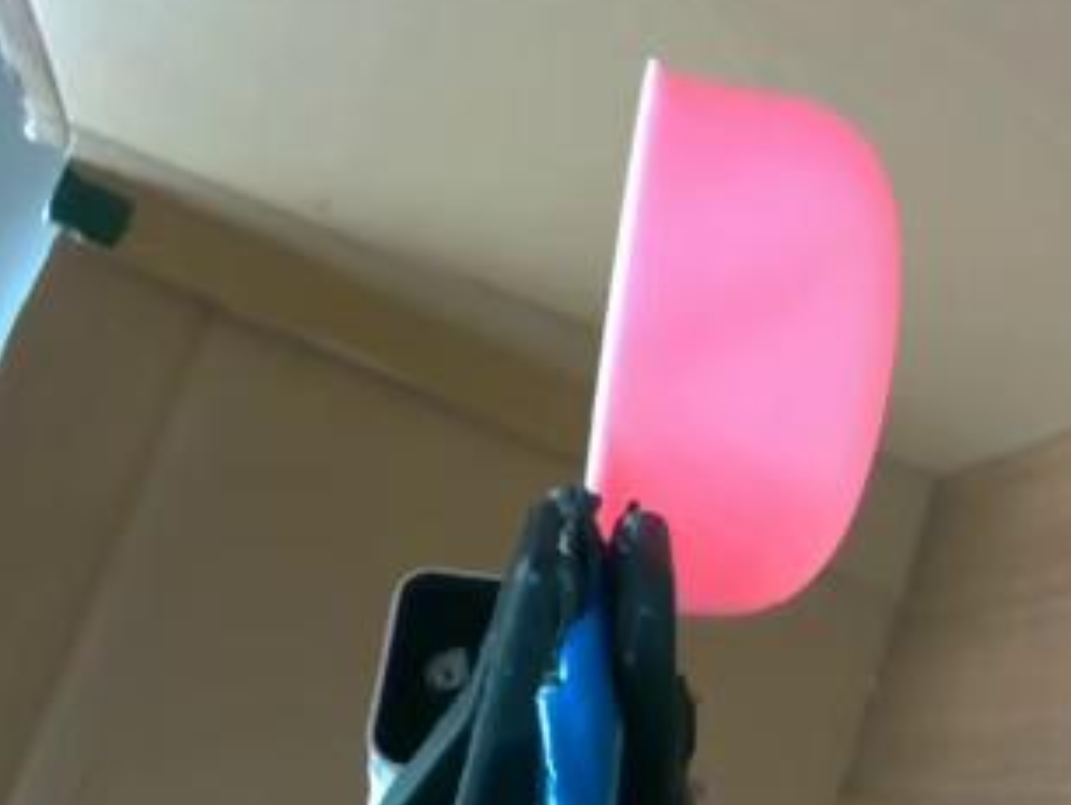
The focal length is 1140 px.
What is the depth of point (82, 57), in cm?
77.8
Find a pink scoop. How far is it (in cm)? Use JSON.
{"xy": [754, 278], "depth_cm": 12.7}
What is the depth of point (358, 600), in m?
0.915
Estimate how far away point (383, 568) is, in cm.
92.3
